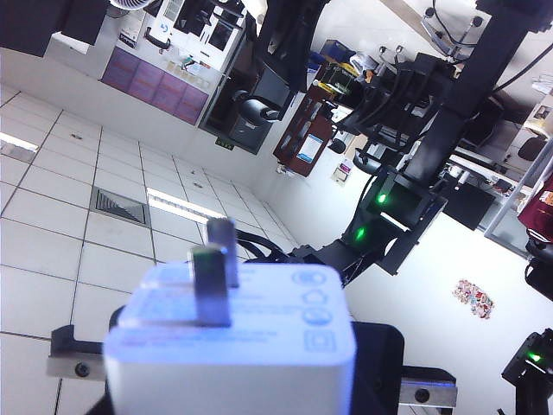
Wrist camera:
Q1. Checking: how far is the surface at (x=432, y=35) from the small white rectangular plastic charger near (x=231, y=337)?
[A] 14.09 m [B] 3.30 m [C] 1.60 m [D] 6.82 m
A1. B

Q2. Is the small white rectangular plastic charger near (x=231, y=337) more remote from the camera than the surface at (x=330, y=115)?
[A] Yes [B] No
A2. B

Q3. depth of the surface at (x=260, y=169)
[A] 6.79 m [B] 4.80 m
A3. A

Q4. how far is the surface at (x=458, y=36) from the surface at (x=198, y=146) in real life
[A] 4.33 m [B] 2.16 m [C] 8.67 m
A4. A

